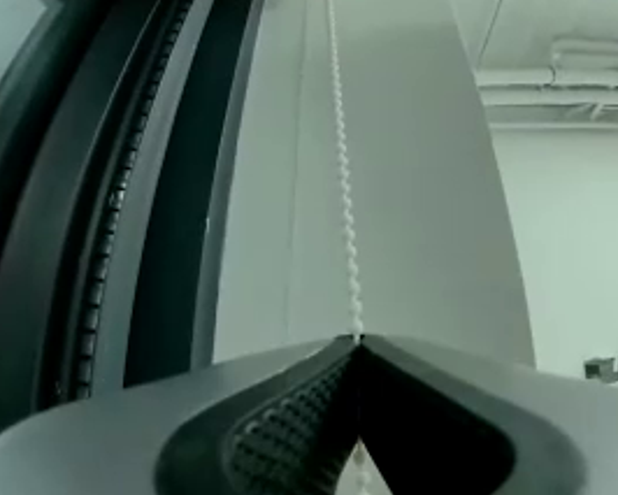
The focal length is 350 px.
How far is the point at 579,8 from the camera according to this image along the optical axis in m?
1.289

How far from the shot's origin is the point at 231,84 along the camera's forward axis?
0.929 feet

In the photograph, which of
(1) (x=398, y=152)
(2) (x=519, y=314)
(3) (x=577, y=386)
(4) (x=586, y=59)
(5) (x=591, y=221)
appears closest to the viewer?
(3) (x=577, y=386)

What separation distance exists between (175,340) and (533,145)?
242.3 centimetres

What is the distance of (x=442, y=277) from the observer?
24.6 cm

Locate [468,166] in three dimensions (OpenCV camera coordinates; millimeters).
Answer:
(131, -64, 264)

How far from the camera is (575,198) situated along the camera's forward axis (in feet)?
6.000

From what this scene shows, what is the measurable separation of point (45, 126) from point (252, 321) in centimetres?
22.0

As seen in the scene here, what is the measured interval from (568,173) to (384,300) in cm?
233.8

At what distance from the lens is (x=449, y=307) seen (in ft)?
0.785

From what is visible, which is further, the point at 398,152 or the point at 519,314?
the point at 398,152

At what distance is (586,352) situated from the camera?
5.440 feet

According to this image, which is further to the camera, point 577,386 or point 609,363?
point 609,363

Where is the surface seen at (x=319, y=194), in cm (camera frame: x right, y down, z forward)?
(0.8, -4.3, 28.1)

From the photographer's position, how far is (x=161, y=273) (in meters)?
0.242

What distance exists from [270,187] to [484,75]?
71.50 inches

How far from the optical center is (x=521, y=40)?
1599 mm
